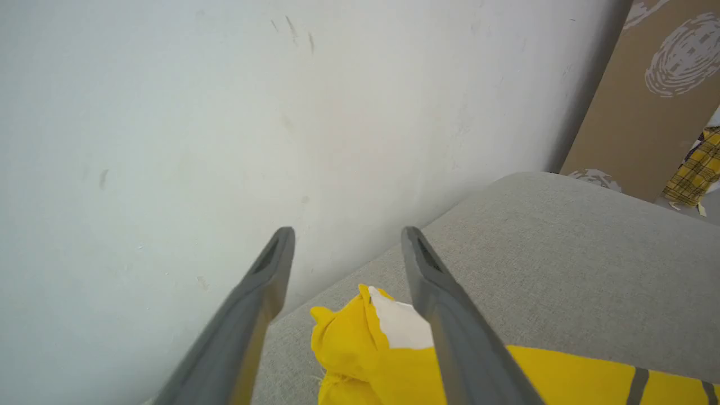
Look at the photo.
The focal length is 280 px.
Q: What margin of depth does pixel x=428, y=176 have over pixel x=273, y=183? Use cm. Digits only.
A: 17.4
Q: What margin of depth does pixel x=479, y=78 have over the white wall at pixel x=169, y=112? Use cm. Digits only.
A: 22.3
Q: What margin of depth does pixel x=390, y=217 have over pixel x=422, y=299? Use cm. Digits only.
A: 33.4
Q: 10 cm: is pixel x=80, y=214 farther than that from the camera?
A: yes
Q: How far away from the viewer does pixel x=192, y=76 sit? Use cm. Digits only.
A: 18.3
